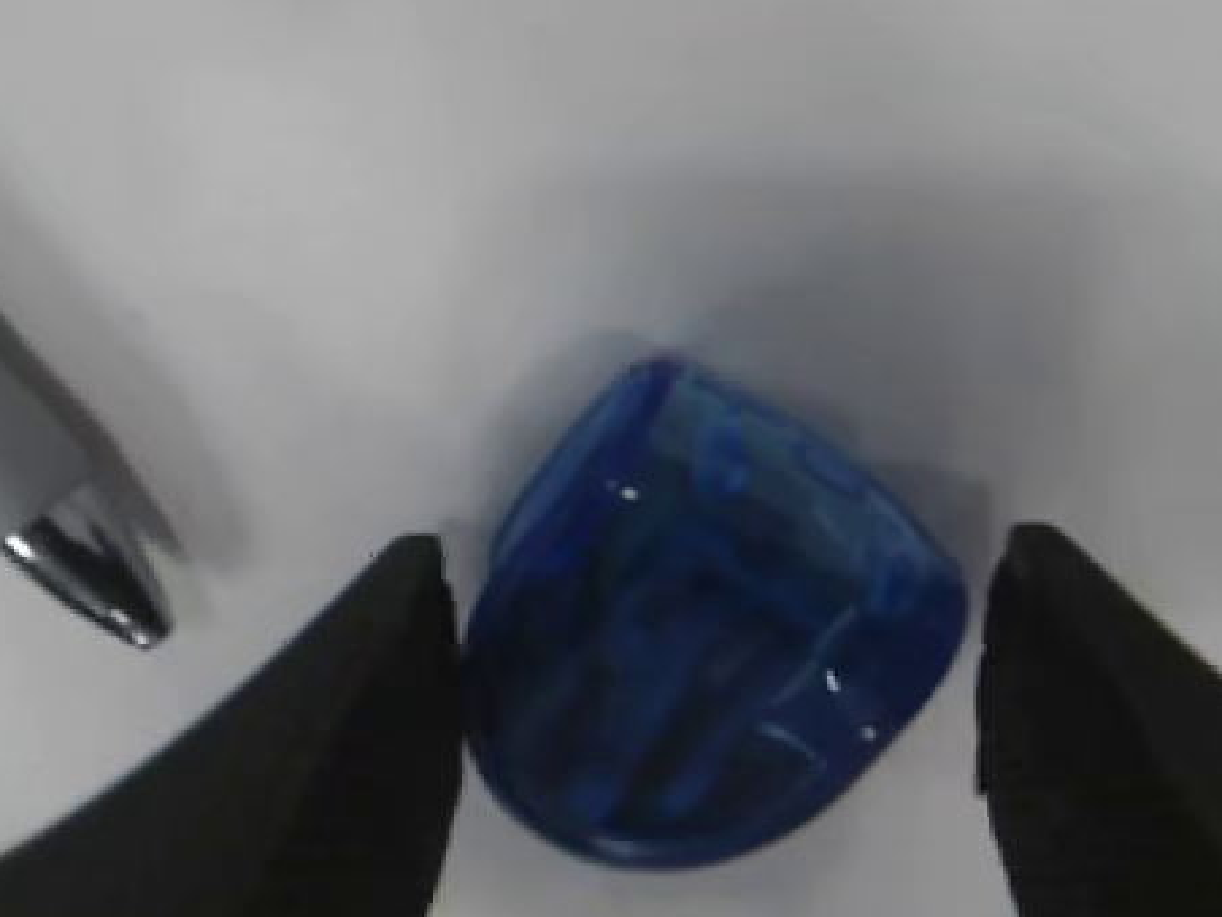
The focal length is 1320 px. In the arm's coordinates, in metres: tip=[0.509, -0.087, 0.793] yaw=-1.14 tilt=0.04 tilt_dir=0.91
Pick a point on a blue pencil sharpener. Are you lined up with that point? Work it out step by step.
Blue pencil sharpener: pixel (706, 626)
Where the gripper would land: (712, 567)
Offset right in the image: about 0.000 m
Offset up in the image: about 0.002 m
Image right, in the arm's axes = (cos(yaw), sin(yaw)) = (cos(-1.14), sin(-1.14)) = (0.418, -0.909)
Image up, in the arm's axes = (-sin(yaw), cos(yaw)) = (0.909, 0.418)
Move = offset right * image right + offset up * image up = 0.000 * (0.418, -0.909) + 0.002 * (0.909, 0.418) = (0.002, 0.001) m
Target = tip + move = (0.509, -0.087) + (0.002, 0.001) = (0.511, -0.086) m
Distance to move = sqrt(0.002^2 + 0.001^2) = 0.002 m
Lined up (within 0.02 m)? 0.002 < 0.02, so yes
